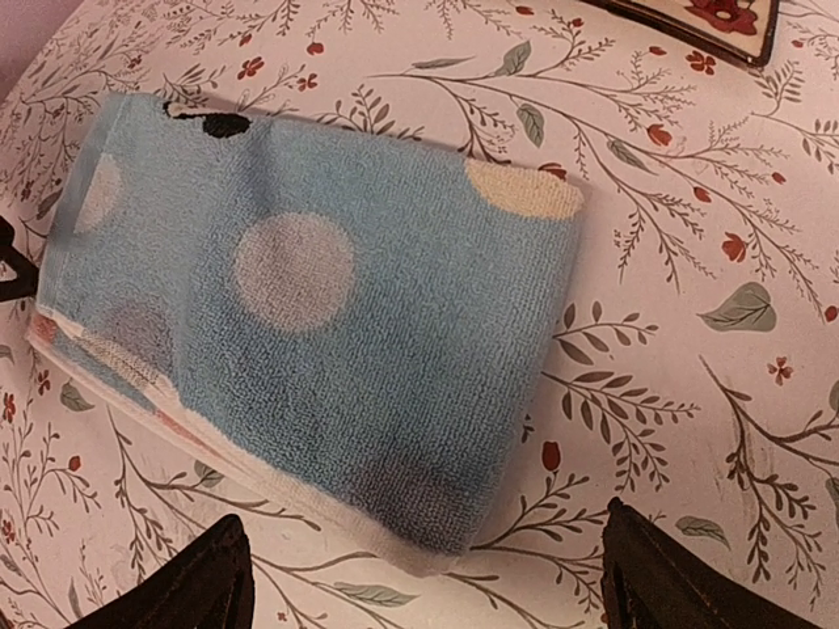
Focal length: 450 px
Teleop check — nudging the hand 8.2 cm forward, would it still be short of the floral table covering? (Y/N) N.
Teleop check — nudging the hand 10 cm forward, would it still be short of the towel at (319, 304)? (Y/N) N.
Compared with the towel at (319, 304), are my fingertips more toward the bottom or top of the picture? Bottom.
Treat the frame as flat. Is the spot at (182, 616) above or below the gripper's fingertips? Below.
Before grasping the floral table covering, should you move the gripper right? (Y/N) Y.
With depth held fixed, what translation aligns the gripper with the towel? 3.5 cm left; 2.8 cm up.
